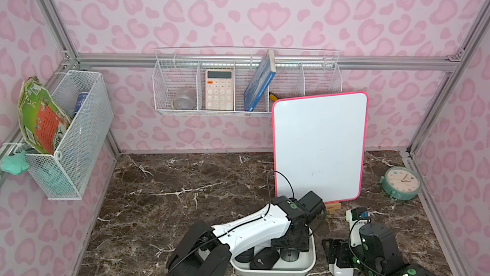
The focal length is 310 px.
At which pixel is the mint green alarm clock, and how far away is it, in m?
(399, 183), 1.090 m
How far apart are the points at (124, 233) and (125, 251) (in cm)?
6.5
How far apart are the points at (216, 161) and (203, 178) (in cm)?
9.9
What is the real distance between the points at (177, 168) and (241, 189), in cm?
27.0
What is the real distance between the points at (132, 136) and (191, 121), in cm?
25.3
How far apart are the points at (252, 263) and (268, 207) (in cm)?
31.2
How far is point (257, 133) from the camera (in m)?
1.216
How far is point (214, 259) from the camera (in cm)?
52.5
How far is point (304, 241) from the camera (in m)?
0.836
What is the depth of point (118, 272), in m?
0.922
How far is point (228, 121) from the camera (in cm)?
117.5
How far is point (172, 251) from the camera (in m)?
0.966
